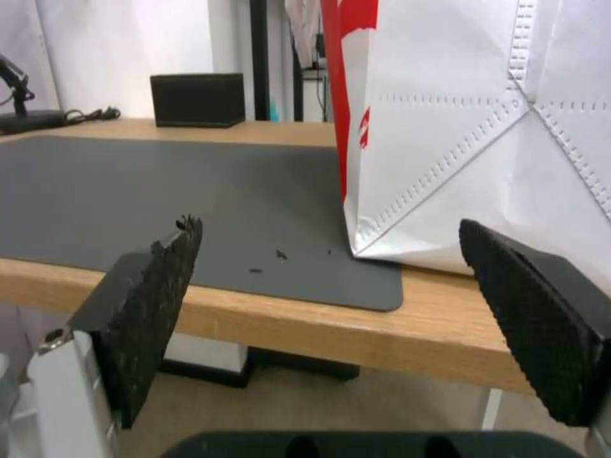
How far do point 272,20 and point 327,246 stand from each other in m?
1.116

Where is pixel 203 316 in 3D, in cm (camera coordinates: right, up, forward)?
(-7.9, -5.1, 24.0)

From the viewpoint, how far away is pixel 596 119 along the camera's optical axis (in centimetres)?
18.6

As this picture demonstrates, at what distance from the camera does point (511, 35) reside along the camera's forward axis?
19.2cm

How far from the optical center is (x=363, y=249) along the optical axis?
0.264 meters

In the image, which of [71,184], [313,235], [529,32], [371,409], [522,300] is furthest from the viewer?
[371,409]

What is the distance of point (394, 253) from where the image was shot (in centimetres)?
25.3

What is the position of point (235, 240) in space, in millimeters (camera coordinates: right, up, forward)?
(-69, -9, 305)

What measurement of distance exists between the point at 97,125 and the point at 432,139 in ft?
2.953

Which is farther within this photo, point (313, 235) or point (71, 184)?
point (71, 184)

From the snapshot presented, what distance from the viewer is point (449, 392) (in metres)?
1.171

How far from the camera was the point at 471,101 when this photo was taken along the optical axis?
208mm

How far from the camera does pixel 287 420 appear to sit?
1.085 metres

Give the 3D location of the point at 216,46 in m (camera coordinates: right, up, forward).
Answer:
(-0.253, 0.389, 0.873)

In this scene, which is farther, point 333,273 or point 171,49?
point 171,49

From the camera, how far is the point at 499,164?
210 millimetres

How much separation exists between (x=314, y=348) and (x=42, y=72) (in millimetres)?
1137

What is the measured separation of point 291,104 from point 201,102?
2.592ft

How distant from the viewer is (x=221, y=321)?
0.781 ft

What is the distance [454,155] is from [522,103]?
0.046 meters

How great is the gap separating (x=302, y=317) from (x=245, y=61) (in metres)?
0.972

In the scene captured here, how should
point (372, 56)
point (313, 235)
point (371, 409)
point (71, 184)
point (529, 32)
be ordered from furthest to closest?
point (371, 409)
point (71, 184)
point (313, 235)
point (372, 56)
point (529, 32)

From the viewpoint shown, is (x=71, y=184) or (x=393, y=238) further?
(x=71, y=184)
